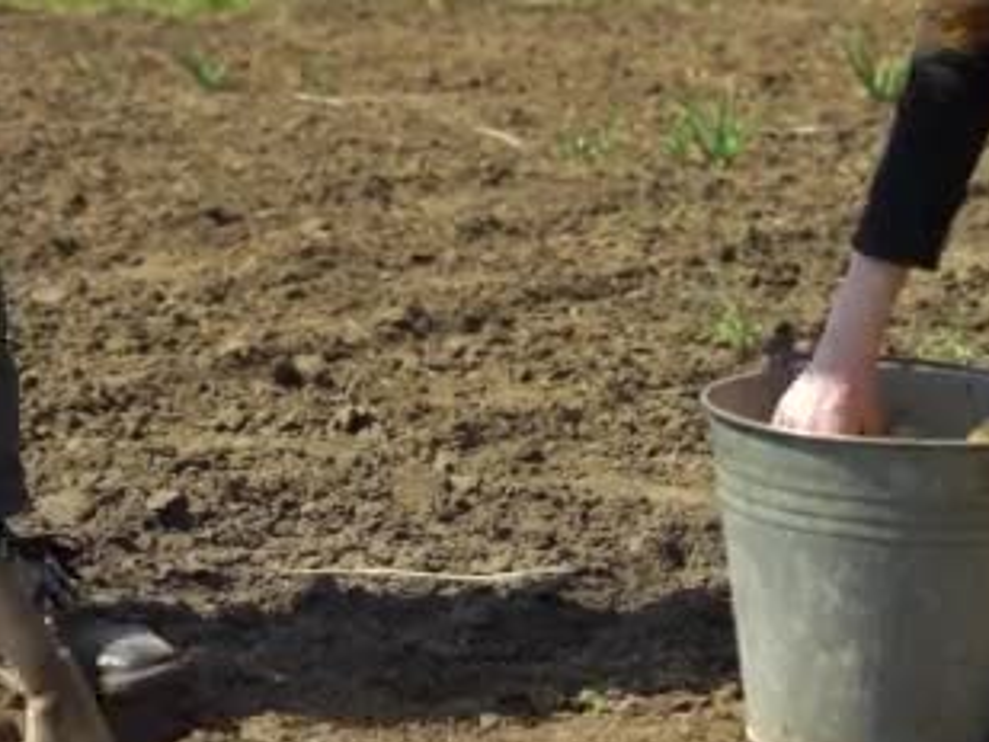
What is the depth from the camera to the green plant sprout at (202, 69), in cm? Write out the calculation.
Edge pixels: (176, 52), (230, 87)
Actual size parallel to the image plane ≈ 16.0 cm
Size in pixels = sqrt((230 - 176)^2 + (87 - 52)^2) = 64 px
Focal length ≈ 3190 px
Depth = focal length * actual size / size in pixels = 3190 * 16.0 / 64 = 797.5 cm
